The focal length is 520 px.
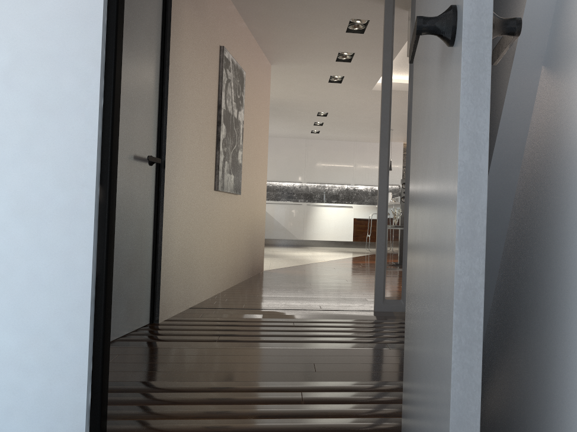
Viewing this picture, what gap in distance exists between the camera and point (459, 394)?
2.23 feet

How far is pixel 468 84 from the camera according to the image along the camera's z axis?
0.68m

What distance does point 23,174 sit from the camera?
154 centimetres

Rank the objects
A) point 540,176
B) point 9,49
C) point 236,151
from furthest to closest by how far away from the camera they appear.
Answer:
point 236,151 → point 9,49 → point 540,176

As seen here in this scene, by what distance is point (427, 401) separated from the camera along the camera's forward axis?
37.2 inches

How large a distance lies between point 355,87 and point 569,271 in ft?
22.1

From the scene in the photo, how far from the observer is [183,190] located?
11.7 feet

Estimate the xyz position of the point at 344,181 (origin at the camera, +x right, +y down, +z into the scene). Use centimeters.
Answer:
(132, -82, 1221)

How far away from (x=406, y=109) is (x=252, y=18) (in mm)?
1948

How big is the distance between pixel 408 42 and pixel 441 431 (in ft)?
11.4

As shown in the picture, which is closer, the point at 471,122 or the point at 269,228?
the point at 471,122

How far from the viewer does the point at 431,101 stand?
1.04m

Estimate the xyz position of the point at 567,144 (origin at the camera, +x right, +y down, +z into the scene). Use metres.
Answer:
(0.42, -0.11, 0.75)

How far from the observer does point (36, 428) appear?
1.54 m

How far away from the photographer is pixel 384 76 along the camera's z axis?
3760 mm

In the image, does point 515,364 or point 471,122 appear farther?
point 515,364

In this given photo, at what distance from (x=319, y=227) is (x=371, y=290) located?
6.99 metres

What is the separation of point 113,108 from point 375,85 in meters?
6.14

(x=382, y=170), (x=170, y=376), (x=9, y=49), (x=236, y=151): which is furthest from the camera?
(x=236, y=151)

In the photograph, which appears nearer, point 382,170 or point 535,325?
point 535,325

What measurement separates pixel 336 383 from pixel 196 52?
2558mm

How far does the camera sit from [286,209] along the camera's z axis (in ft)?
38.9

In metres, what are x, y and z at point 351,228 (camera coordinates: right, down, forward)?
(1.45, 0.29, 11.86)
